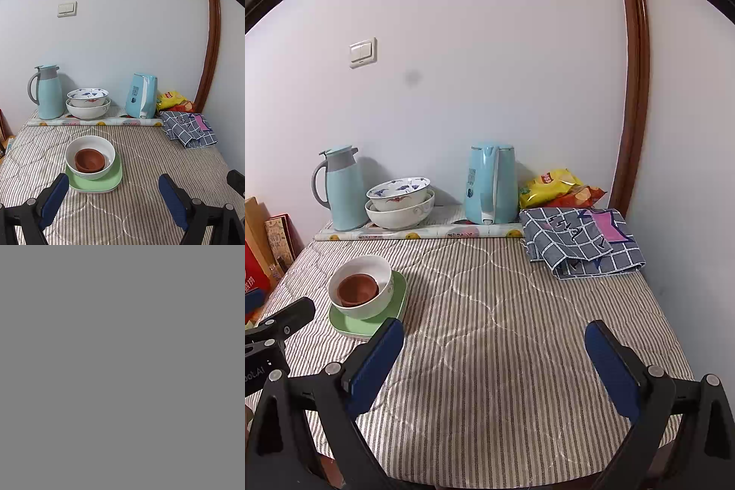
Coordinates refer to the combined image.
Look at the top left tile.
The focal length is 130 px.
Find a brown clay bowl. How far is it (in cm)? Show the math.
Pixel: (89, 160)
Edges: (75, 162), (105, 159)
Apparent span = √((105 - 75)² + (162 - 159)²) = 30 px
Real span ≈ 7.2 cm
Depth = focal length × real span / apparent span = 130 × 7.2 / 30 = 31.2 cm
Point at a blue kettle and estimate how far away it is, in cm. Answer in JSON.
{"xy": [142, 95], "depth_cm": 50.6}
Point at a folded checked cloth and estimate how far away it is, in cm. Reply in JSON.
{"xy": [190, 128], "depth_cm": 50.2}
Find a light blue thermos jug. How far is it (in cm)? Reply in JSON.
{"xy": [48, 92], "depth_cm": 45.9}
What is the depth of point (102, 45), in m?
0.479
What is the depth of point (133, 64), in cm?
55.6
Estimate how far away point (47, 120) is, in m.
0.493
